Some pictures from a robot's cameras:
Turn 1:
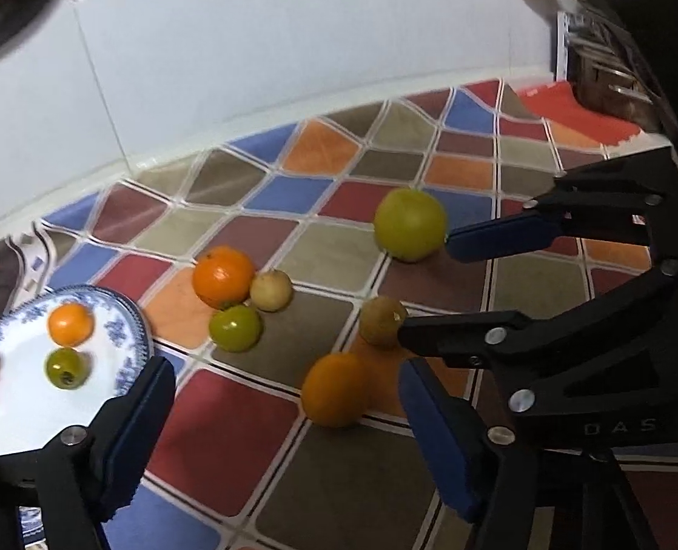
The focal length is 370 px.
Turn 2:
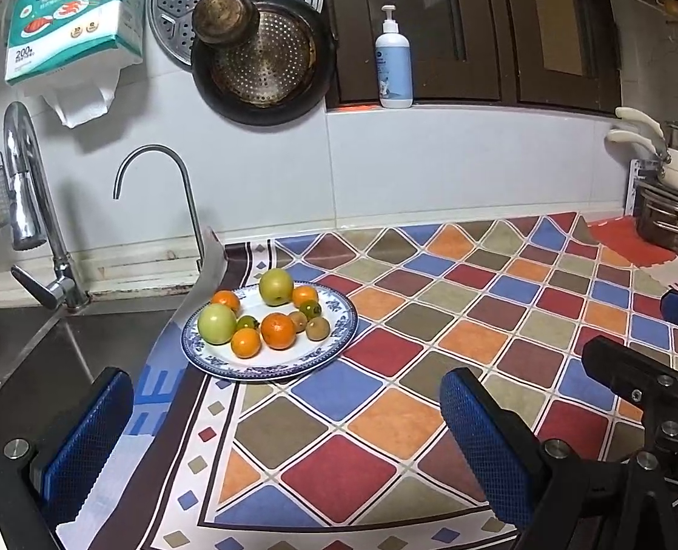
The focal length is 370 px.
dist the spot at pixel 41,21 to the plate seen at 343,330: 660 mm
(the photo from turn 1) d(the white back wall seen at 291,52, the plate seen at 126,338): 337 mm
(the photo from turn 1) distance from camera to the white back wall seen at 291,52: 358 mm
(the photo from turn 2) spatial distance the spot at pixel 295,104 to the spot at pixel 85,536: 609 mm
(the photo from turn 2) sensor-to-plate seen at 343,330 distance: 439 mm
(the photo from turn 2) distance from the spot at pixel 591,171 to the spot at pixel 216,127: 787 mm
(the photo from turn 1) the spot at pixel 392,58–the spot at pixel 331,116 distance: 128 mm
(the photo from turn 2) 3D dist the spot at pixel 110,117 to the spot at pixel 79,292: 327 mm
